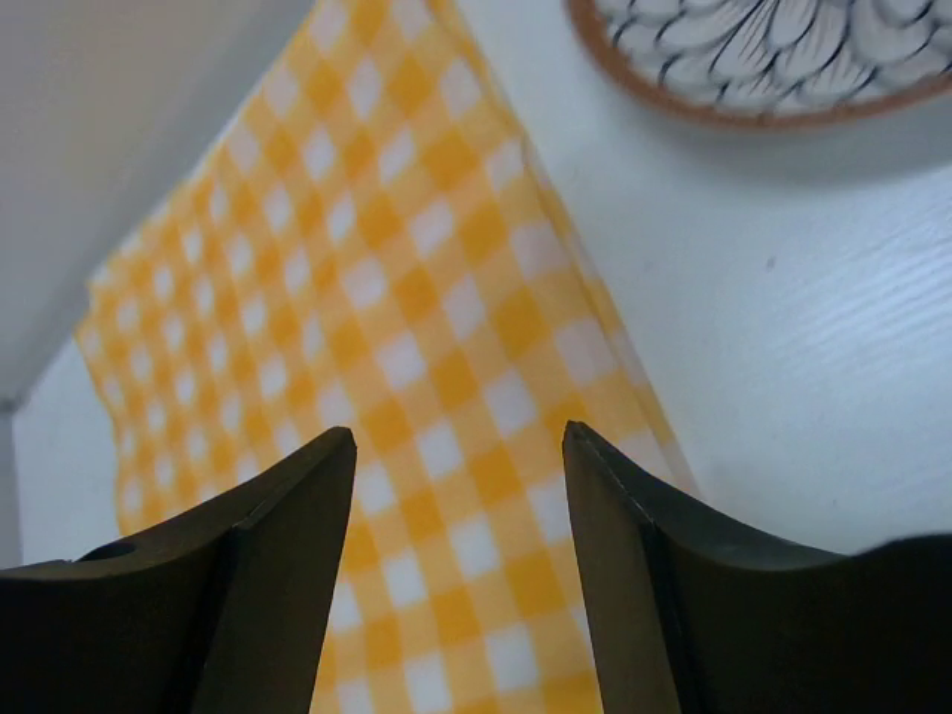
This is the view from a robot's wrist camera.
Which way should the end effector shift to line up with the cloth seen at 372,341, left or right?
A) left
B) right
A
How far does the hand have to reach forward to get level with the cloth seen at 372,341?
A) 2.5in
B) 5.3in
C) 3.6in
B
